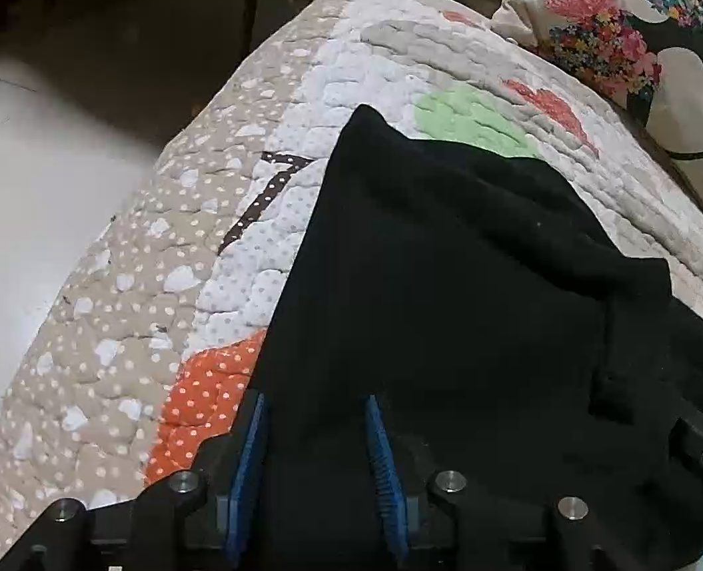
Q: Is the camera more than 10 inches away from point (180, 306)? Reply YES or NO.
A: NO
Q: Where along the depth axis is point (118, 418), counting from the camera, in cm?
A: 12.1 centimeters
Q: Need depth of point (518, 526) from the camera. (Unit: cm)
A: 6.6 centimeters
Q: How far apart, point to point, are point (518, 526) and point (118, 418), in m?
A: 0.127 meters
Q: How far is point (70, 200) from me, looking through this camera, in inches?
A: 19.2 inches
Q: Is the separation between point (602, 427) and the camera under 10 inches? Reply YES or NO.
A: YES
